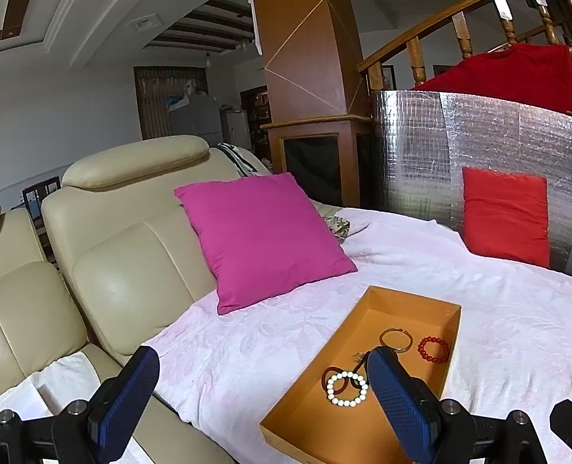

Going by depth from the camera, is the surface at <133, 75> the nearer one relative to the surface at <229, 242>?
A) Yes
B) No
B)
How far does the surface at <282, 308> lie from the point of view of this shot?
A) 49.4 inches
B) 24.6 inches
B)
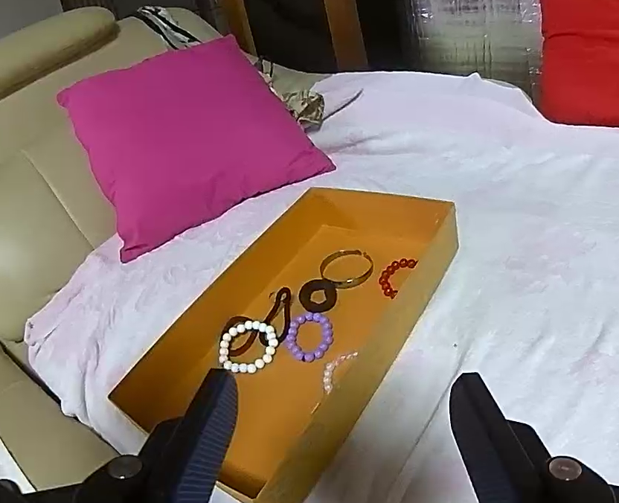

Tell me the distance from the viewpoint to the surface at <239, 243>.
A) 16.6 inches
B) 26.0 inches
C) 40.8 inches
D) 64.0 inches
B)
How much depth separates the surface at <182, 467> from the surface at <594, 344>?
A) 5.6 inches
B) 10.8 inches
B)
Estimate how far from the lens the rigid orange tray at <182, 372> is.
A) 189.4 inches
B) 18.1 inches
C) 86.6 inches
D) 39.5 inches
B)
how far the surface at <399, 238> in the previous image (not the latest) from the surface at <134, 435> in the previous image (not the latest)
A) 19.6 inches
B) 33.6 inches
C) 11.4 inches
B)
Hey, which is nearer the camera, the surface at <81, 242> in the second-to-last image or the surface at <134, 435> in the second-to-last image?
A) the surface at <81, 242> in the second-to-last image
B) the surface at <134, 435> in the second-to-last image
B)
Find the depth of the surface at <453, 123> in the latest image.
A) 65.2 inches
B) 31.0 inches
B)
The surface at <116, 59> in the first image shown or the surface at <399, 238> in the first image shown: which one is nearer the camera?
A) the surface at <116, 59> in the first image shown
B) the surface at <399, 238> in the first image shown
B)
